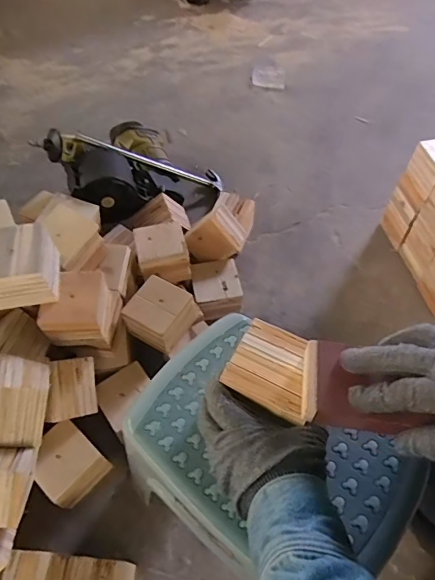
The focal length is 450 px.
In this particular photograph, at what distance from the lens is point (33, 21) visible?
5.801 feet

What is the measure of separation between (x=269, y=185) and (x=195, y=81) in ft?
1.750

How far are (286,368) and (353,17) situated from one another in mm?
1773

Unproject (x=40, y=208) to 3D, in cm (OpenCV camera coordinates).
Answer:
(-40.6, -18.6, 102.8)

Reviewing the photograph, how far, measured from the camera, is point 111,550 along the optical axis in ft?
2.354

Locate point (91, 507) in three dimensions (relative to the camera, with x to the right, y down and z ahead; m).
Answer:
(-0.213, 0.369, 0.761)

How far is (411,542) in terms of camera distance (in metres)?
0.701

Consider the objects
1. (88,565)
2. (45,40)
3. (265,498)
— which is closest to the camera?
(265,498)

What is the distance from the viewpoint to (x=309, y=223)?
3.653 ft

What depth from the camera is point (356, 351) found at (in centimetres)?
40.9

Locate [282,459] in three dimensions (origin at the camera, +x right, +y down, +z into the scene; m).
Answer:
(0.058, 0.150, 0.396)

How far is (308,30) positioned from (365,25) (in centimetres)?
23.5

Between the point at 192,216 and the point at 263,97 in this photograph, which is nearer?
the point at 192,216

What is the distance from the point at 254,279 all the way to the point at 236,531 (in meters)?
0.617

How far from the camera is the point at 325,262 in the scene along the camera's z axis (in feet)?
3.414

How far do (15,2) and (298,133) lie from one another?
4.171ft

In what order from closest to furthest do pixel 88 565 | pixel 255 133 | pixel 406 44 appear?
pixel 88 565 → pixel 255 133 → pixel 406 44

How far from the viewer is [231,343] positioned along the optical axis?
573 millimetres

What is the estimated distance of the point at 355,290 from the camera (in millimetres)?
989

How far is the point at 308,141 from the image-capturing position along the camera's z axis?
1.312 meters

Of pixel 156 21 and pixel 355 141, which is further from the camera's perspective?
pixel 156 21

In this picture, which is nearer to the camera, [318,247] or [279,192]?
[318,247]

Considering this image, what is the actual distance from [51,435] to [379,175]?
3.324 ft
